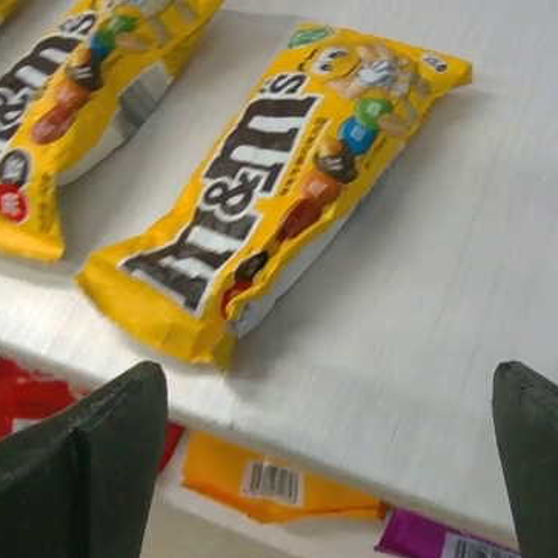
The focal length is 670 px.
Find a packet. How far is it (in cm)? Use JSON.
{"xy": [186, 283], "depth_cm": 17.5}
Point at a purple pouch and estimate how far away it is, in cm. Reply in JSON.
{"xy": [461, 555], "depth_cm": 37.6}
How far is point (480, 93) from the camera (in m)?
0.219
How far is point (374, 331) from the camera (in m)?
0.181
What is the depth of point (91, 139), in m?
0.206
